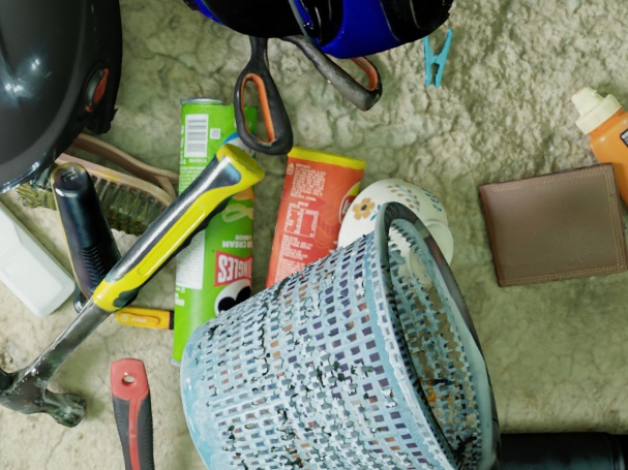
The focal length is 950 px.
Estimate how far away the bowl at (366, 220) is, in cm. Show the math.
Edge pixels: (337, 236), (452, 236)
Real span across the line of sight ≈ 10.1 cm
Span in the image = 452 - 337 = 115 px
Depth = focal length · real span / span in the image = 950 · 10.1 / 115 = 83.4 cm
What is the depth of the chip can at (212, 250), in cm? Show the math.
Edge pixels: (187, 99), (178, 362)
Real span across the line of sight ≈ 23.5 cm
Span in the image = √((187 - 178)² + (362 - 99)²) = 263 px
Depth = focal length · real span / span in the image = 950 · 23.5 / 263 = 84.9 cm
